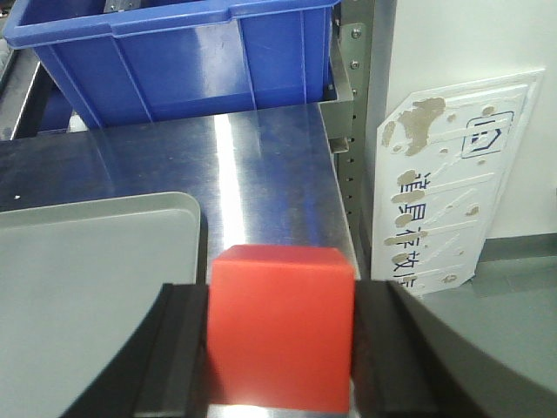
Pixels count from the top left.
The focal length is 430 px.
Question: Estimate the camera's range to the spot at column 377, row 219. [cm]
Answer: ~95.6 centimetres

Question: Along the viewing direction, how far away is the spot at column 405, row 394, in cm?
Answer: ~7.9 centimetres

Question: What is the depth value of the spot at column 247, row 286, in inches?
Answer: ~3.8 inches

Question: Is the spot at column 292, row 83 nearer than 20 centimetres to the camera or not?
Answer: no

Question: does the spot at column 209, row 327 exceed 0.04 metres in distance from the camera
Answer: yes

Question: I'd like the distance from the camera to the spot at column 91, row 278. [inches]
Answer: ~15.0 inches

